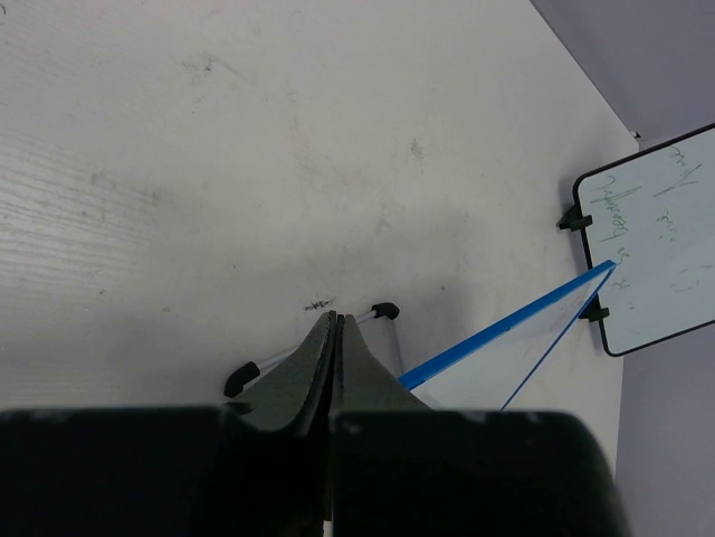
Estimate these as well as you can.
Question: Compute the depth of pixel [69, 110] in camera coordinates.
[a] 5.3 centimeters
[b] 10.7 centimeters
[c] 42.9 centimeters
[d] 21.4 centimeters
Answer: d

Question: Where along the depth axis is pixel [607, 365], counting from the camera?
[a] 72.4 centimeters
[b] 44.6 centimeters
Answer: a

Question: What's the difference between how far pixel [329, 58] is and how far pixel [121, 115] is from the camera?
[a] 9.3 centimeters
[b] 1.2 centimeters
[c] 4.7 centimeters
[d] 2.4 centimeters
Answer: a

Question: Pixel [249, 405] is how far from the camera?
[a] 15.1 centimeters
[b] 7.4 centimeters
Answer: b

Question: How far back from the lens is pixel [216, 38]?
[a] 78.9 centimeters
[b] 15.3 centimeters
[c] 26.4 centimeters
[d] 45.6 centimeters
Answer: c

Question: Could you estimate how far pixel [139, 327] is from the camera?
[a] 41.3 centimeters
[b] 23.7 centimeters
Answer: b

